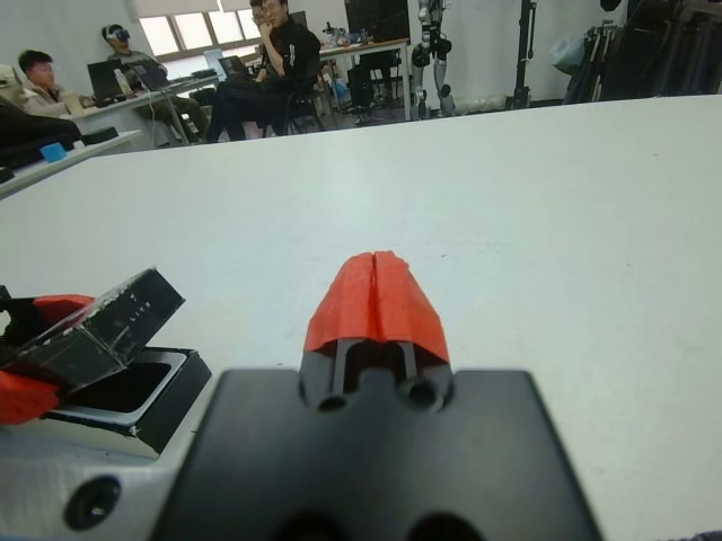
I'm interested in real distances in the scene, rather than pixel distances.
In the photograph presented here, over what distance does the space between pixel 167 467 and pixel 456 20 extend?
3.374m

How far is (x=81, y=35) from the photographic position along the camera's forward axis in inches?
93.69

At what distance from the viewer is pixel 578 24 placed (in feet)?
7.786

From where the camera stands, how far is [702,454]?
11.7 cm

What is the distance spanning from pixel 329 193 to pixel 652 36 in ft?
5.903

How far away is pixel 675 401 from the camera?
0.134 metres

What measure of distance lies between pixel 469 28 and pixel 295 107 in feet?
5.007

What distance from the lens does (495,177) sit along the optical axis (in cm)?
34.6

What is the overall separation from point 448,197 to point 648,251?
0.541ft

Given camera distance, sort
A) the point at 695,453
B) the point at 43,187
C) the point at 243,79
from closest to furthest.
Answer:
the point at 695,453 < the point at 43,187 < the point at 243,79

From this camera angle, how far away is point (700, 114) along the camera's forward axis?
0.414 meters

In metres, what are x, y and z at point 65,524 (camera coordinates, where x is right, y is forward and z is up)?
(-0.126, 0.133, -0.096)

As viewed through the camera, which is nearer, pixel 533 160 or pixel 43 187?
pixel 533 160

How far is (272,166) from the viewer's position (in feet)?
1.660

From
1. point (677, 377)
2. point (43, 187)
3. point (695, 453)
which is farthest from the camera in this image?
point (43, 187)

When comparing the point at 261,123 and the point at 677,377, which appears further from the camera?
the point at 261,123

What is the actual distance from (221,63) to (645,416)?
3.225 m

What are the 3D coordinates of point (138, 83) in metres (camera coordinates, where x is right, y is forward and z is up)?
(-1.592, 2.258, 1.416)

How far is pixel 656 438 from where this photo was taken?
124 mm

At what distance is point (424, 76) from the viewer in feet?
8.540

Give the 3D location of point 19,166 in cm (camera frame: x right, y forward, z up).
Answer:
(-91.5, 84.3, 32.6)

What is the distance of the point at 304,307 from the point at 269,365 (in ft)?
0.161

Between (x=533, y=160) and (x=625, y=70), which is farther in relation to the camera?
(x=625, y=70)
